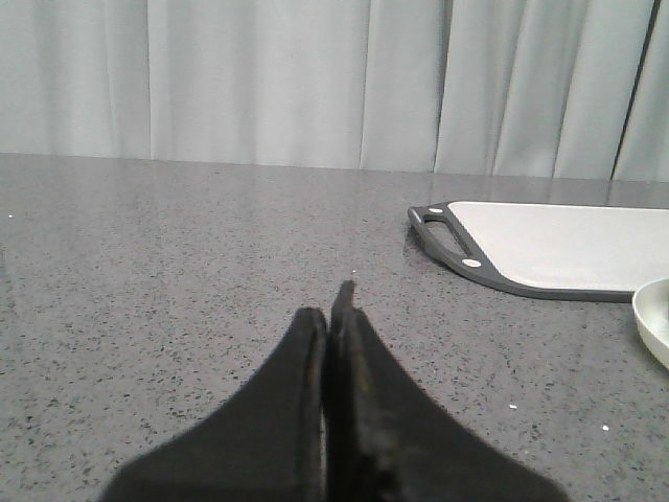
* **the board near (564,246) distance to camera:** 485 mm
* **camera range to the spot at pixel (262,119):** 755 mm
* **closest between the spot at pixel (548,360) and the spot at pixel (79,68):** the spot at pixel (548,360)
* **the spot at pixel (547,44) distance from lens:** 737 mm
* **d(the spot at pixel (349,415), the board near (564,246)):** 456 mm
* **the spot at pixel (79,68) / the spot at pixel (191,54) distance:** 157 mm
